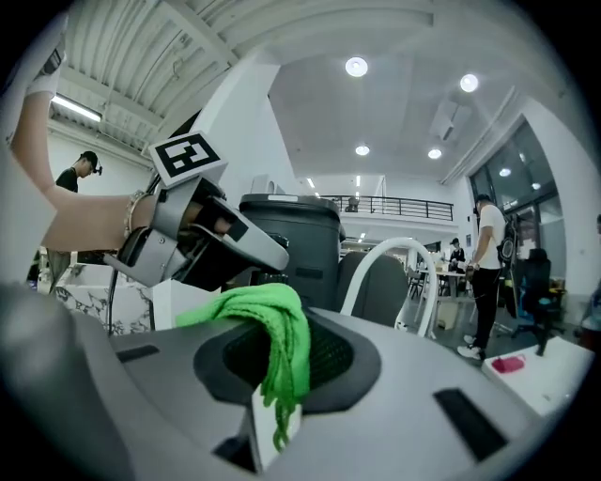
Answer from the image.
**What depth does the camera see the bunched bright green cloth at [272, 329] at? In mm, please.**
Around 80mm

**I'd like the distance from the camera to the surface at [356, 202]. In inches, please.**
Around 217.8in

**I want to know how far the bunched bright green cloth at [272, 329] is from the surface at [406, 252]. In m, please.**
Around 6.940m

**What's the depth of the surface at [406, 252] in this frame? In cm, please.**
Around 507.2cm

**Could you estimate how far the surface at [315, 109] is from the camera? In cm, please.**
Around 327.8cm

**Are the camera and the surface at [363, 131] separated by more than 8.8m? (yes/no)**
No

